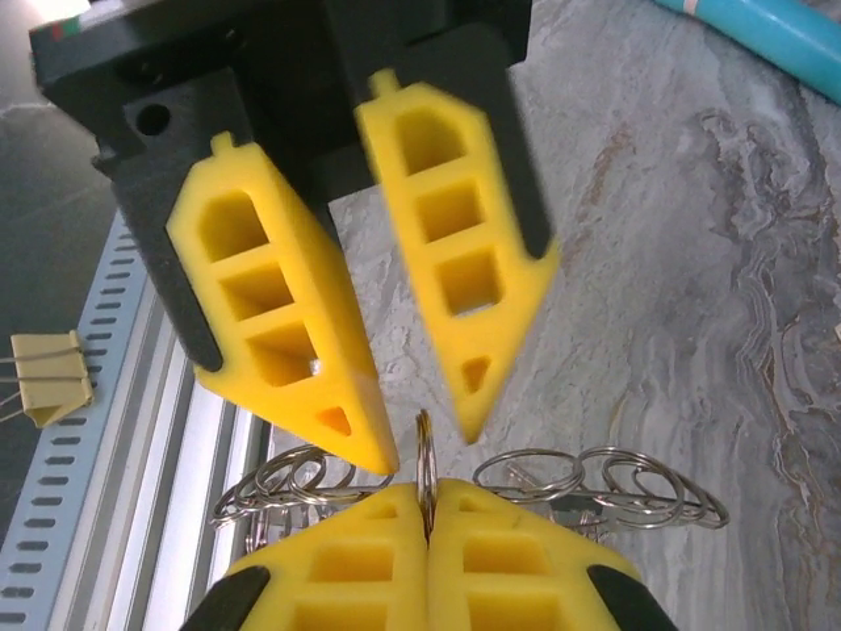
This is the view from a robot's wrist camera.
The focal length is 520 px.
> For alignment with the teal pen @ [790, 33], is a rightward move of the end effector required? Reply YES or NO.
YES
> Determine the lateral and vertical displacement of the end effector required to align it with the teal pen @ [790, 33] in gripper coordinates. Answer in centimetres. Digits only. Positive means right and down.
(23.2, -9.6)
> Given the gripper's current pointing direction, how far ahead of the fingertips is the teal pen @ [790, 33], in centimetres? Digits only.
29.5
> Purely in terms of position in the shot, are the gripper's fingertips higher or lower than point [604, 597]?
higher
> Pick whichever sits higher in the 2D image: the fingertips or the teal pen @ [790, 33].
the teal pen @ [790, 33]
